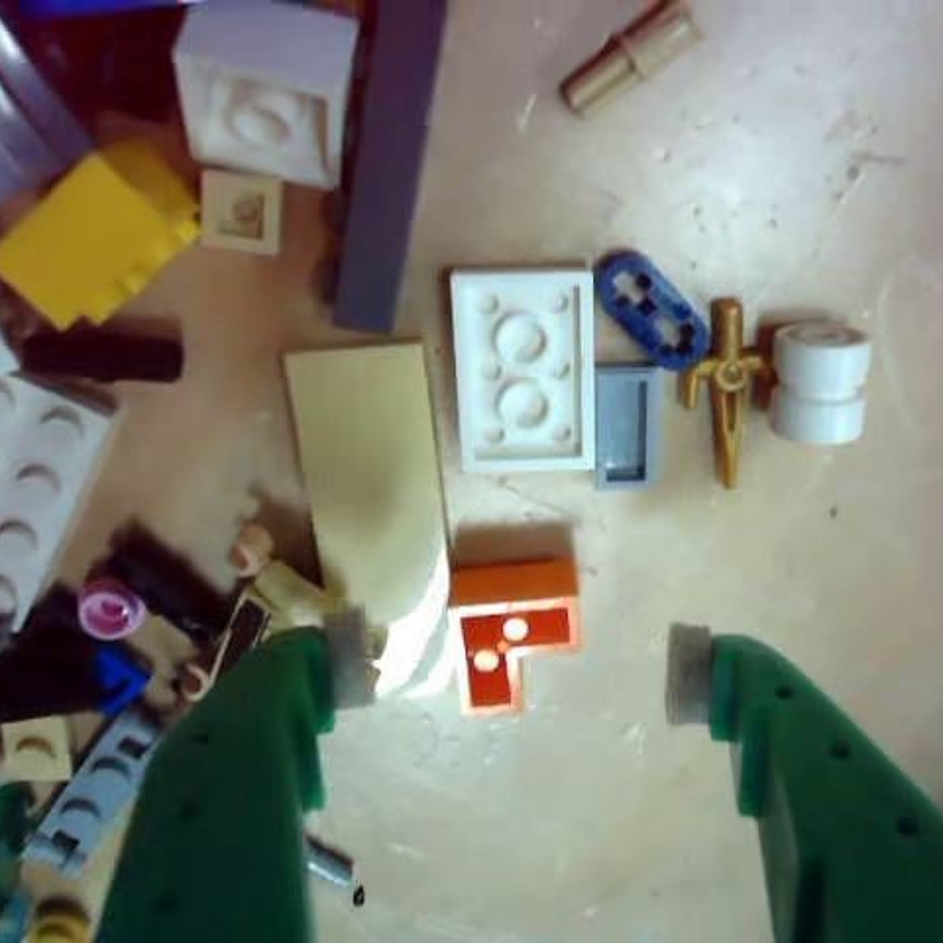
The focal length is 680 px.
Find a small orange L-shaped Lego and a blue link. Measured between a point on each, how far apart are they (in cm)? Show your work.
Small orange L-shaped Lego: pixel (507, 627), depth ≈ 16.5 cm
Blue link: pixel (655, 311), depth ≈ 15.2 cm
Difference in the image plane ≈ 8.1 cm
Depth difference = 16.5 − 15.2 = 1.3 cm
Distance = √(difference in the image plane² + depth difference²) = √(8.1² + 1.3²) = 8.2 cm
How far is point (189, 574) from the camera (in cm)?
16.1
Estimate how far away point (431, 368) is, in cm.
15.4
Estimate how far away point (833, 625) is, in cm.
18.6
